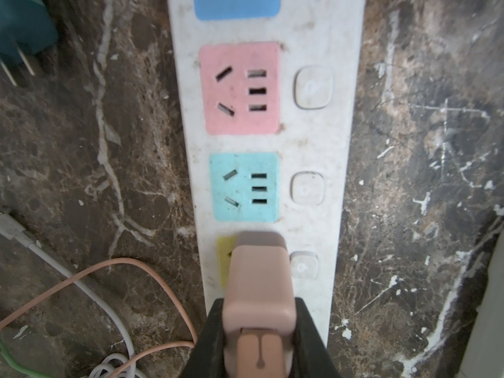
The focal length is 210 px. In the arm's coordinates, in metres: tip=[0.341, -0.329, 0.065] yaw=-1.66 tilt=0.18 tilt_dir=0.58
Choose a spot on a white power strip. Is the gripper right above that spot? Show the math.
White power strip: at (317, 147)
Going straight down, the gripper lands at: (264, 239)
Error right in the picture: about 0.025 m
Error up in the picture: about 0.065 m
Picture right, in the arm's axes = (cos(yaw), sin(yaw)) = (cos(-1.66), sin(-1.66)) = (-0.089, -0.996)
Picture up, in the arm's axes = (-sin(yaw), cos(yaw)) = (0.996, -0.089)
Move = error right * picture right + error up * picture up = 0.025 * (-0.089, -0.996) + 0.065 * (0.996, -0.089) = (0.063, -0.031) m
Goal = tip + move = (0.341, -0.329) + (0.063, -0.031) = (0.404, -0.360) m
Distance to move = sqrt(0.063^2 + (-0.031)^2) = 0.070 m
Lined up (within 0.02 m)? 0.070 >= 0.02, so no
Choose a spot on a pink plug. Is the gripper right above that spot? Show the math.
Pink plug: at (259, 277)
Going straight down, the gripper lands at: (264, 239)
Error right in the picture: about 0.002 m
Error up in the picture: about 0.022 m (measured in the arm's xy plane; from this camera angle, the point appears below the landing spot)
Picture right, in the arm's axes = (cos(yaw), sin(yaw)) = (cos(-1.66), sin(-1.66)) = (-0.089, -0.996)
Picture up, in the arm's axes = (-sin(yaw), cos(yaw)) = (0.996, -0.089)
Move = error right * picture right + error up * picture up = 0.002 * (-0.089, -0.996) + 0.022 * (0.996, -0.089) = (0.022, -0.004) m
Goal = tip + move = (0.341, -0.329) + (0.022, -0.004) = (0.363, -0.333) m
Distance to move = sqrt(0.022^2 + (-0.004)^2) = 0.022 m
Lined up (within 0.02 m)? 0.022 >= 0.02, so no
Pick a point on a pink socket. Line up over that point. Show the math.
Pink socket: at (238, 88)
Going straight down, the gripper lands at: (264, 239)
Error right in the picture: about -0.010 m
Error up in the picture: about 0.087 m
Picture right, in the arm's axes = (cos(yaw), sin(yaw)) = (cos(-1.66), sin(-1.66)) = (-0.089, -0.996)
Picture up, in the arm's axes = (-sin(yaw), cos(yaw)) = (0.996, -0.089)
Move = error right * picture right + error up * picture up = -0.010 * (-0.089, -0.996) + 0.087 * (0.996, -0.089) = (0.088, 0.002) m
Goal = tip + move = (0.341, -0.329) + (0.088, 0.002) = (0.429, -0.327) m
Distance to move = sqrt(0.088^2 + 0.002^2) = 0.088 m
Lined up already (within 0.02 m)? 0.088 >= 0.02, so no
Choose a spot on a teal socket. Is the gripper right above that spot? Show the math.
Teal socket: at (243, 186)
Going straight down, the gripper lands at: (264, 239)
Error right in the picture: about -0.008 m
Error up in the picture: about 0.045 m
Picture right, in the arm's axes = (cos(yaw), sin(yaw)) = (cos(-1.66), sin(-1.66)) = (-0.089, -0.996)
Picture up, in the arm's axes = (-sin(yaw), cos(yaw)) = (0.996, -0.089)
Move = error right * picture right + error up * picture up = -0.008 * (-0.089, -0.996) + 0.045 * (0.996, -0.089) = (0.046, 0.004) m
Goal = tip + move = (0.341, -0.329) + (0.046, 0.004) = (0.387, -0.325) m
Distance to move = sqrt(0.046^2 + 0.004^2) = 0.046 m
Lined up (within 0.02 m)? 0.046 >= 0.02, so no
